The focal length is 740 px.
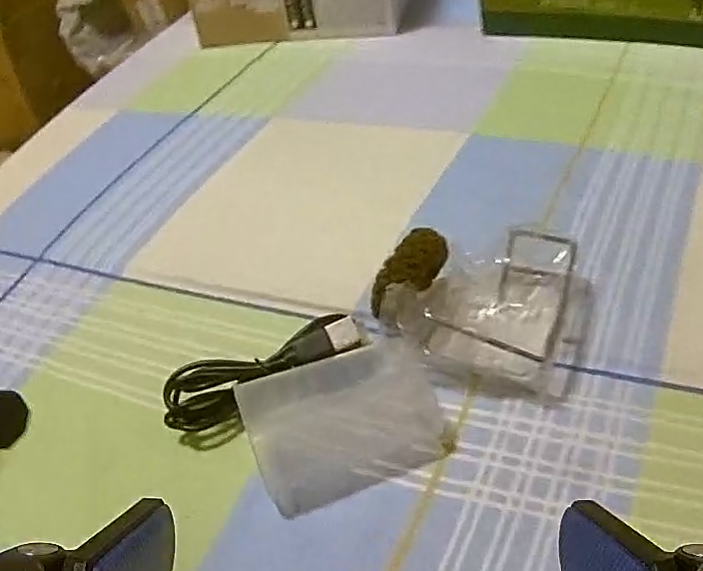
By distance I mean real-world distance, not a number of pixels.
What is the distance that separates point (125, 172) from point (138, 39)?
2.389 feet

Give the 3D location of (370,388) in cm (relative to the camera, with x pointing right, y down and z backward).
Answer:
(0.8, 4.1, -30.0)

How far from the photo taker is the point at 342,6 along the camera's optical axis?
58.4 centimetres

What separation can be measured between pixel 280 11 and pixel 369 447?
429 mm

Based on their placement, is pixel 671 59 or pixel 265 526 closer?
pixel 265 526

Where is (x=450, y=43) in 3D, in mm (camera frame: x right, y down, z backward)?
(76, -190, -563)

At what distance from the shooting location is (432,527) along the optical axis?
10.31 inches

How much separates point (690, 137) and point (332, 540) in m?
0.33

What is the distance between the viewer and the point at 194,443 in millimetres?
311

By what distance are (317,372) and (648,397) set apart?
135 millimetres

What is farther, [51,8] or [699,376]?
[51,8]

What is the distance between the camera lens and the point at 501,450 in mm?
283

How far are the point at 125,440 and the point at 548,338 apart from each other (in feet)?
0.62

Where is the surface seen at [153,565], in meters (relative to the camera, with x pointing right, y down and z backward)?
(-0.032, 0.045, -0.113)

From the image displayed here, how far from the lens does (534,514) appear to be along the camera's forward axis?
0.848 feet

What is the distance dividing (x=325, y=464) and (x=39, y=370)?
17.0cm

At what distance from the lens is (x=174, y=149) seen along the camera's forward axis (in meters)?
0.51

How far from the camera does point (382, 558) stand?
0.26 m

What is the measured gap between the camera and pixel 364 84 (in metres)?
0.53

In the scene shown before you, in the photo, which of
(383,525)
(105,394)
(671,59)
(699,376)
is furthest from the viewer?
(671,59)

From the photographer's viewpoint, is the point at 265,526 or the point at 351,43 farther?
the point at 351,43

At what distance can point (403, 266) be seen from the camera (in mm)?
313

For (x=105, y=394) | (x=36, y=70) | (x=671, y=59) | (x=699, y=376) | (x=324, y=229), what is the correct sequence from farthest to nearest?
(x=36, y=70) > (x=671, y=59) > (x=324, y=229) > (x=105, y=394) > (x=699, y=376)
